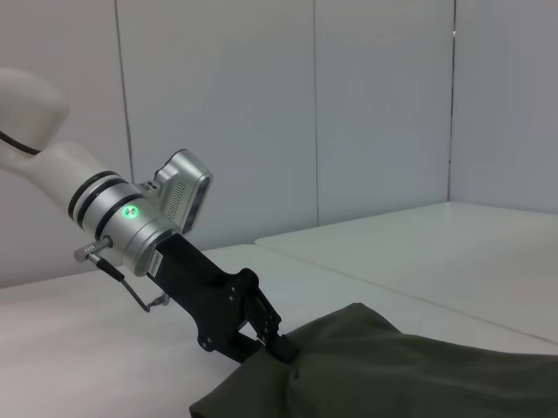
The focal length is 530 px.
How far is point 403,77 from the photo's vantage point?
1189mm

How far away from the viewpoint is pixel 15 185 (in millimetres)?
793

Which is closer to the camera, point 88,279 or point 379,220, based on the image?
point 88,279

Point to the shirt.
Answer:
[392, 370]

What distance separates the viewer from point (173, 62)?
89.5 centimetres

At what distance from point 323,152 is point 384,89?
0.21 metres

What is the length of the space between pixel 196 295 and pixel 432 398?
20.7 cm

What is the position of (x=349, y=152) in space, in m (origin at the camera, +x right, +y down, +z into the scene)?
(0.141, -0.124, 1.144)

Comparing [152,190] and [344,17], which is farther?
[344,17]

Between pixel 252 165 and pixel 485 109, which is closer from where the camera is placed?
pixel 252 165

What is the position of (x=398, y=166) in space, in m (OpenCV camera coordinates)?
(0.266, -0.102, 1.235)

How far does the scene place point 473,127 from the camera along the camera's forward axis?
125.2cm

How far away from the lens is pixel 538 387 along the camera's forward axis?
43.0cm

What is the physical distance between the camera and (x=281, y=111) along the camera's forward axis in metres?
1.03

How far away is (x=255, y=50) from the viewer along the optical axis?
97.5cm

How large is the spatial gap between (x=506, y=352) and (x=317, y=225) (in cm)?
66.2

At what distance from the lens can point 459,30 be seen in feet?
4.04

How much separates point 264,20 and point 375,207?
0.49 meters
